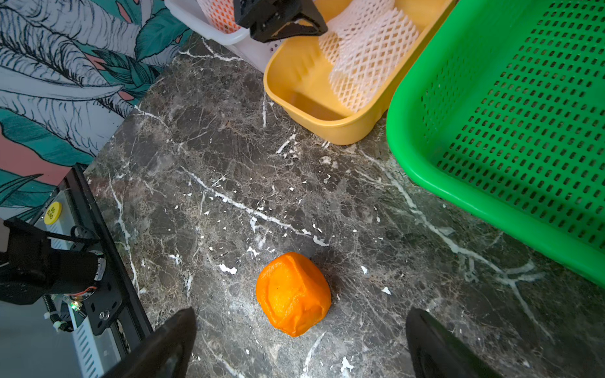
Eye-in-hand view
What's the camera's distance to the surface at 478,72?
The depth is 23.9 cm.
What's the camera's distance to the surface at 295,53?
The depth is 31.8 cm.
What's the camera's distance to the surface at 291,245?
The depth is 27.7 cm.
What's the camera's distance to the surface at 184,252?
The depth is 33.2 cm.
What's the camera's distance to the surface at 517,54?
The depth is 25.1 cm.
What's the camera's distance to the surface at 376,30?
The depth is 25.8 cm.
